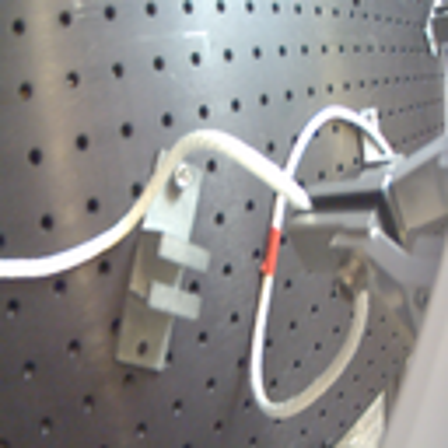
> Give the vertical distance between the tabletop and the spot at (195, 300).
28 mm
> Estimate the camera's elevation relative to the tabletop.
185 mm
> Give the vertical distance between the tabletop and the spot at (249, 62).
0 mm
